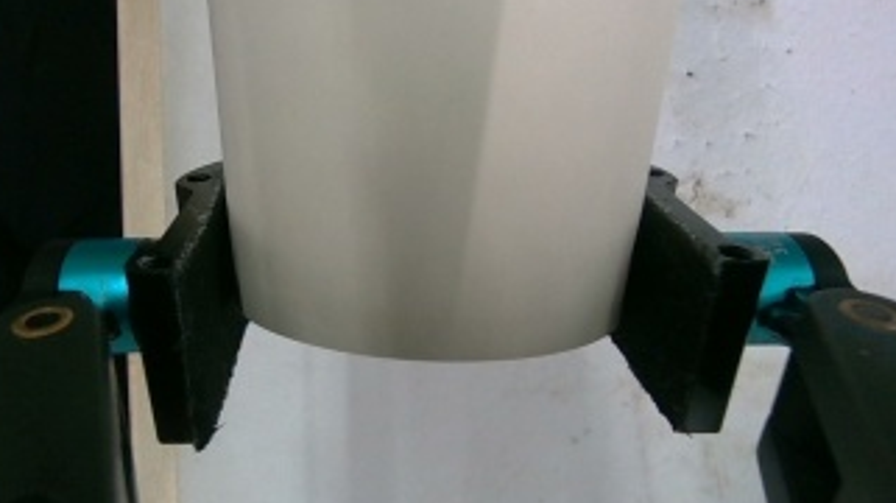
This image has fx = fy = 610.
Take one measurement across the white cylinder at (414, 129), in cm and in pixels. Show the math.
Actual size ≈ 5.0 cm
Edges: (224, 129), (651, 129)
Apparent size = 651 - 224 = 427 px
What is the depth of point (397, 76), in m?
0.06
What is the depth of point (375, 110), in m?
0.06
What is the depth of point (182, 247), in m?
0.07
